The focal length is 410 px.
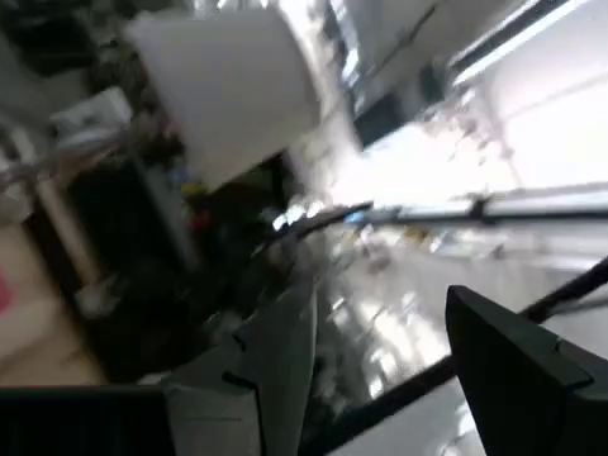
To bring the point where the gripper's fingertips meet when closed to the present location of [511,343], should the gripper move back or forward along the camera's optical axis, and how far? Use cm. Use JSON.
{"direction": "back", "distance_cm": 3.8}

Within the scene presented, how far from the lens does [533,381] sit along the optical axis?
63 millimetres

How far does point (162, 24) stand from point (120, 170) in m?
0.581

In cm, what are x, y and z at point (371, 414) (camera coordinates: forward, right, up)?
(71.4, 12.1, -33.2)

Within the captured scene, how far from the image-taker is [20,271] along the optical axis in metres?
0.590

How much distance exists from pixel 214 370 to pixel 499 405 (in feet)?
0.176

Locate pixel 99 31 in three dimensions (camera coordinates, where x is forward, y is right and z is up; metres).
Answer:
(3.402, -1.599, 1.552)

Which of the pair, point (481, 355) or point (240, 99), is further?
point (240, 99)

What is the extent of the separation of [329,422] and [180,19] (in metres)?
0.684

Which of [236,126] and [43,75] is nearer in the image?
[236,126]

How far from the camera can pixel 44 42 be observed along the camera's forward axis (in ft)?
10.921

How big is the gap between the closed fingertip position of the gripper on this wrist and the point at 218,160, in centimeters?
50.5

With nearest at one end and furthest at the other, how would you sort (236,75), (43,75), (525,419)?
(525,419) < (236,75) < (43,75)

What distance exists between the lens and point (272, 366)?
0.066 metres

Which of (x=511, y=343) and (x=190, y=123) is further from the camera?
(x=190, y=123)

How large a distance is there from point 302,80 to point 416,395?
54.7 cm

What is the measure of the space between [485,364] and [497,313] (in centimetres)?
1.1

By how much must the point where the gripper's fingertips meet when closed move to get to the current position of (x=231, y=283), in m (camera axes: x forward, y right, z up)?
(0.439, -0.115, -0.052)

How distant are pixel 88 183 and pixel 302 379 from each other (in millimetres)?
1072

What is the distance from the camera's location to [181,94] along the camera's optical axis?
533 mm

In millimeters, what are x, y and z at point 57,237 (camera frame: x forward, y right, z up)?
(714, -402, -16)

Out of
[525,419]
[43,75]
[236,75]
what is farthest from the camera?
[43,75]

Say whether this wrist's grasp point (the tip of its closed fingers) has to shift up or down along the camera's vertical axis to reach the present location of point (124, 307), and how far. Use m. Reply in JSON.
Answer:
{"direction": "down", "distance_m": 0.111}

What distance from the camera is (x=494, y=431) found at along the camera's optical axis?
0.251 ft

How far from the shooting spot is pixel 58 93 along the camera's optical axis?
3.430m

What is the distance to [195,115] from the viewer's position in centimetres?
54.1

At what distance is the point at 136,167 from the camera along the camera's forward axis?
1049mm
